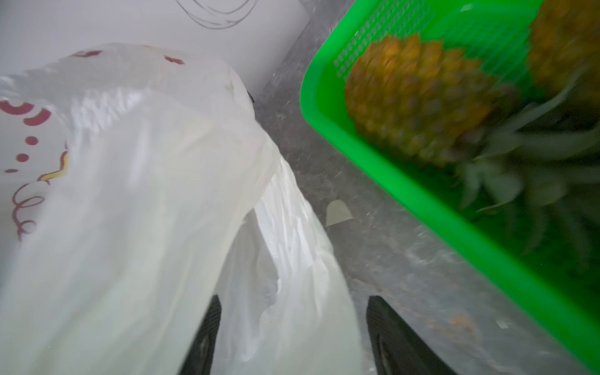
Tell me the distance from the camera to the green basket at (484, 26).
23.8 centimetres
how far to strafe and how far to raise or lower to aim at the green basket at (484, 26)
21.5 centimetres to the right and 13.3 centimetres up
By how much, and which way, is the pineapple at (422, 95) off to the side of the gripper?
9.9 centimetres to the right
how far ahead along the gripper direction is the pineapple at (422, 95)
11.5 centimetres
